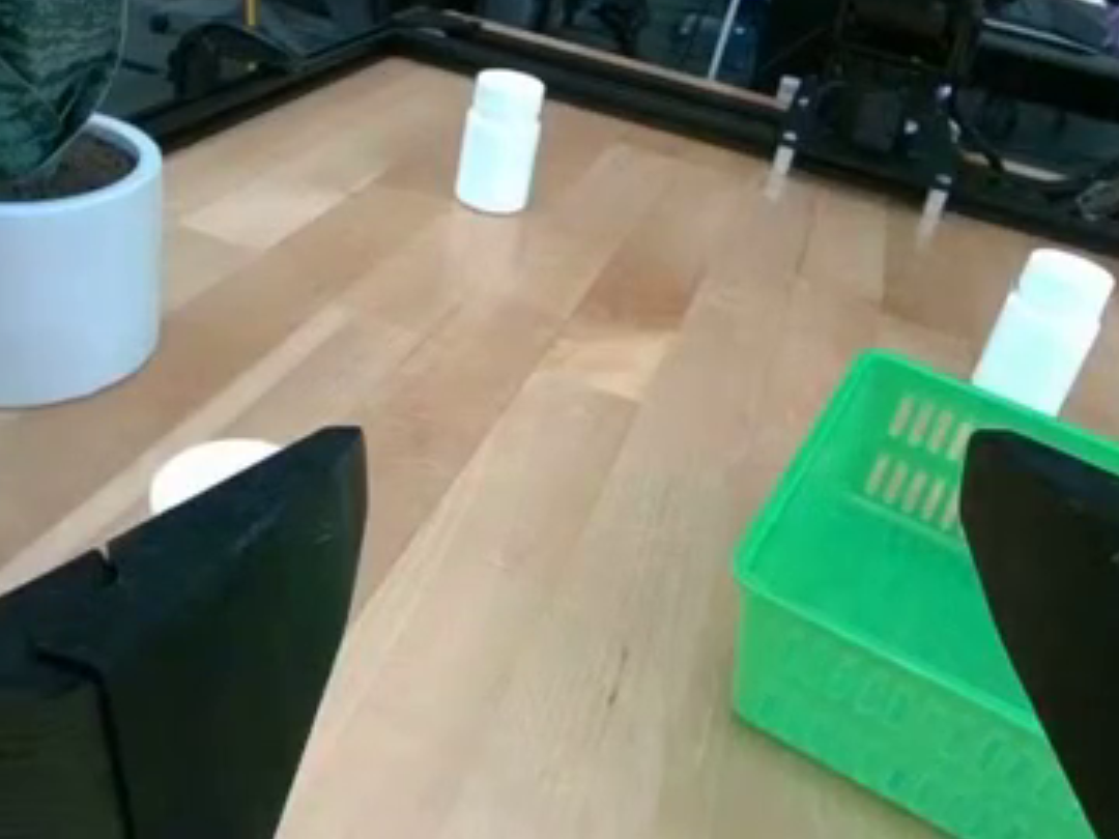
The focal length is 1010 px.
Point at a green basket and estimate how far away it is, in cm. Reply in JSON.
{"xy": [878, 685], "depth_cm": 24.5}
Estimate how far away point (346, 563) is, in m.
0.099
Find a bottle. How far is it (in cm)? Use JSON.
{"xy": [1042, 334], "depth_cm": 43.7}
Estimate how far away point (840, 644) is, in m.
0.245
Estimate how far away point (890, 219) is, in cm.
65.9
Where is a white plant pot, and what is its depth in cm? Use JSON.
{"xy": [13, 287], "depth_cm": 31.7}
